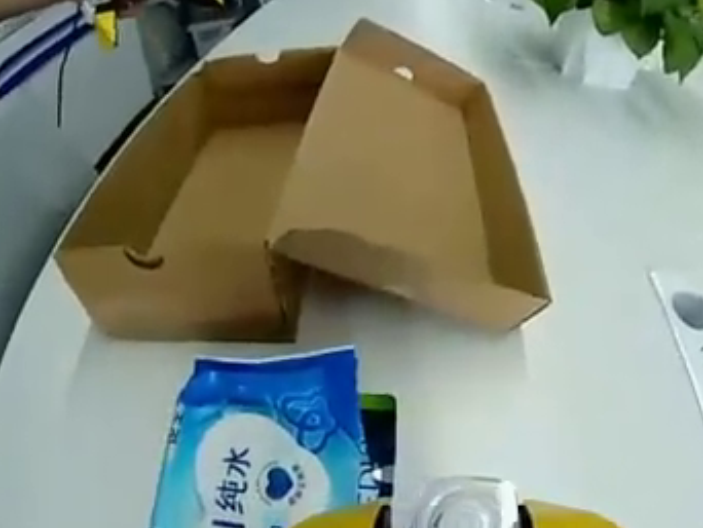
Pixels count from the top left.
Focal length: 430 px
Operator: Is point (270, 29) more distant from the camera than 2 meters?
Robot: No.
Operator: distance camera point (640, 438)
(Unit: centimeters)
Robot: 20.3 centimeters from the camera.
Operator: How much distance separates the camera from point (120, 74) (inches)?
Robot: The depth is 80.2 inches.
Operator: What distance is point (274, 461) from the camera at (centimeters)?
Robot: Roughly 19.2 centimeters from the viewpoint.
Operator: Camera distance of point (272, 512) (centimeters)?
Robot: The camera is 17.3 centimeters from point (272, 512).
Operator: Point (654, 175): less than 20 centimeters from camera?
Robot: No.
